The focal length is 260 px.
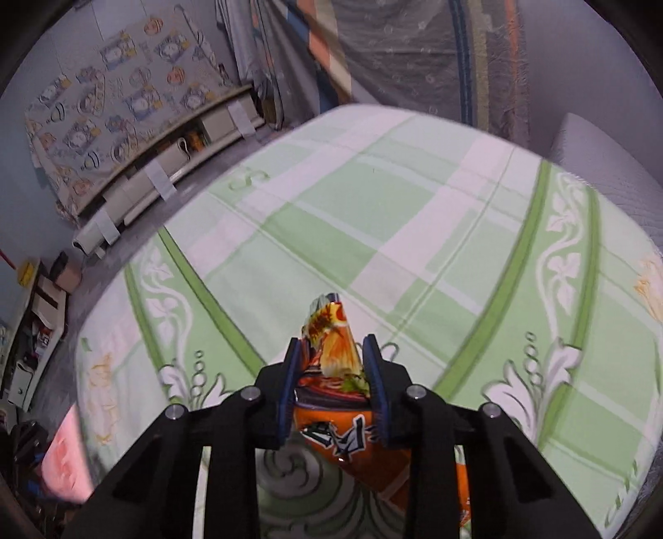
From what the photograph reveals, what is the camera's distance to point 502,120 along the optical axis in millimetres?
726

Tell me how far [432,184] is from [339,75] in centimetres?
134.2

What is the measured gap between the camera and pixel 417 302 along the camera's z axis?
0.592ft

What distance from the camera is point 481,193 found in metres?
0.228

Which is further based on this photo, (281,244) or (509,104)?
(509,104)

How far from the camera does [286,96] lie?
1500 millimetres

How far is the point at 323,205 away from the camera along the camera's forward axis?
25.7cm

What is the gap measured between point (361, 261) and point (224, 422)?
6.65 inches

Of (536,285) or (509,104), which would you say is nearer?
(536,285)

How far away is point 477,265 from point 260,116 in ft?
7.763

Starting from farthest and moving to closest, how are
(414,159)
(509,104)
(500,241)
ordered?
(509,104)
(414,159)
(500,241)

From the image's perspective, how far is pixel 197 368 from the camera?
0.182m

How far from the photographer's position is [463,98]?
0.770 metres

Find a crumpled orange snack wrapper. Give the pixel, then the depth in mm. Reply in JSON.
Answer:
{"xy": [334, 357], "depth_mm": 115}

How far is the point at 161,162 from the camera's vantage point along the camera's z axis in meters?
1.491

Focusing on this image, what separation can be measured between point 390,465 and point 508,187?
0.293 meters

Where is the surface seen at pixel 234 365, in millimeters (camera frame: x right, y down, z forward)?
(-75, 64, 180)

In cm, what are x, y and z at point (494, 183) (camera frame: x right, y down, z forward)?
(18.7, -11.4, 23.2)
